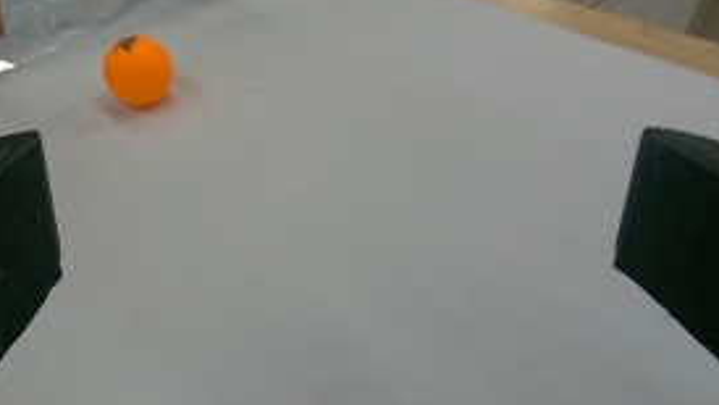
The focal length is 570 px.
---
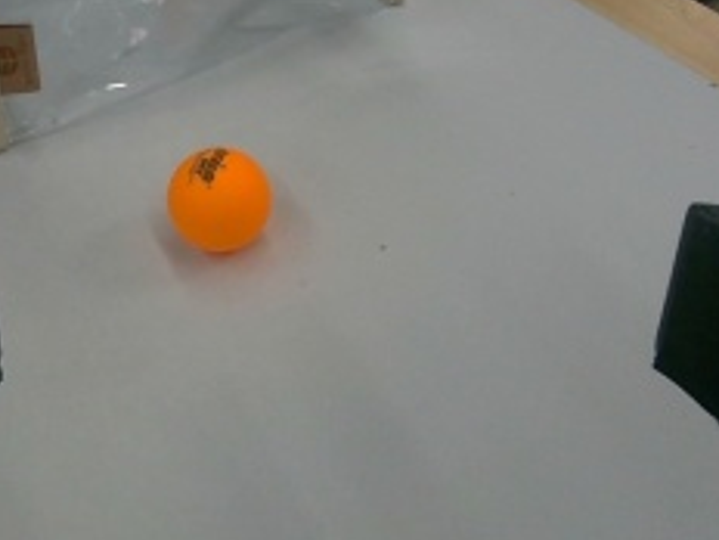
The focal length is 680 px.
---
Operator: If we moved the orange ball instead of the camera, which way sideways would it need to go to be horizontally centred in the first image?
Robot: Right
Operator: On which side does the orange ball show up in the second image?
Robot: Left
